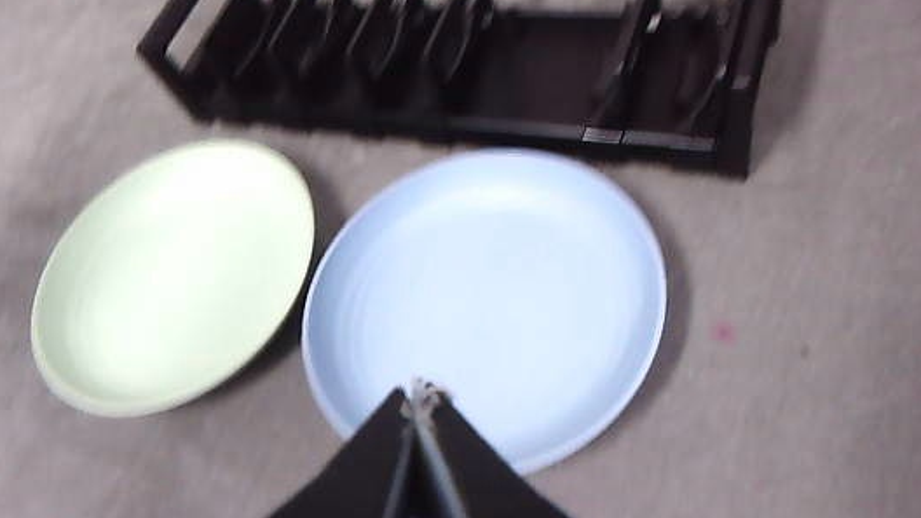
Exercise: find the lateral displacement from the fingertips to the blue plate at pixel 498,278.
right by 43 millimeters
Estimate the camera's range to the pale green plate at pixel 175,274.
530 millimeters
how far ahead of the gripper tips is the blue plate at pixel 498,278 along its axis
313 millimeters
left/right distance from the fingertips to the pale green plate at pixel 175,274
left by 167 millimeters
